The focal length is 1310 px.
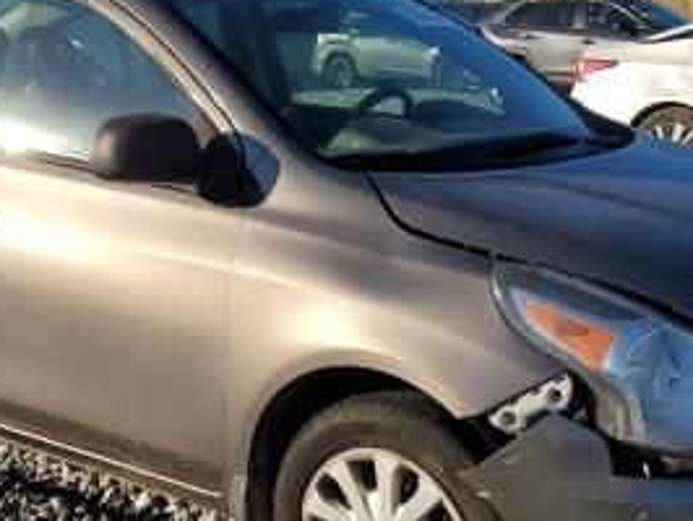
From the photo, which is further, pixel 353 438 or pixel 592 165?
pixel 592 165

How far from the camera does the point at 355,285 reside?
9.86ft

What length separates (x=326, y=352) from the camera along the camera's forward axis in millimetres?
3002

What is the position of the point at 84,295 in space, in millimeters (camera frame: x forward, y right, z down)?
(3432, -693, 93)

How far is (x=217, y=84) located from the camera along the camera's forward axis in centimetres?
341

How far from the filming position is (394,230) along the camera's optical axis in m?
3.06

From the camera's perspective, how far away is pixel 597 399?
106 inches

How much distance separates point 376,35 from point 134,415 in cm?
144

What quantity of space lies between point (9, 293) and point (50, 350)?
0.21 metres

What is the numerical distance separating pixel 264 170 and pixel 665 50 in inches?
285

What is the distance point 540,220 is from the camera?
10.0 ft

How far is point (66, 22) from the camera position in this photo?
12.3ft

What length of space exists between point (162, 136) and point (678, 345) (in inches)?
51.4

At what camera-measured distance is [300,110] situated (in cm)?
345

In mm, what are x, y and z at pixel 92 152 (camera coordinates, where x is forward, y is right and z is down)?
(3351, -654, -278)

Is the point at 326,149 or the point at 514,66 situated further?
the point at 514,66

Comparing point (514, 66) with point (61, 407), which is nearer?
point (61, 407)

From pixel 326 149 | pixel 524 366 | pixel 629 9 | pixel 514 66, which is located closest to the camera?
pixel 524 366

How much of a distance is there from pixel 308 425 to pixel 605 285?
763 mm

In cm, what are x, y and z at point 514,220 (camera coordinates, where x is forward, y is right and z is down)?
(305, 39, -9)

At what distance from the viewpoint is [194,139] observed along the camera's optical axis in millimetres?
3234

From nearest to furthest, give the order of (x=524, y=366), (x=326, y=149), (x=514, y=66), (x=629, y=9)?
(x=524, y=366) → (x=326, y=149) → (x=514, y=66) → (x=629, y=9)

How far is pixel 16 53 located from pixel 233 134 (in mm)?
881
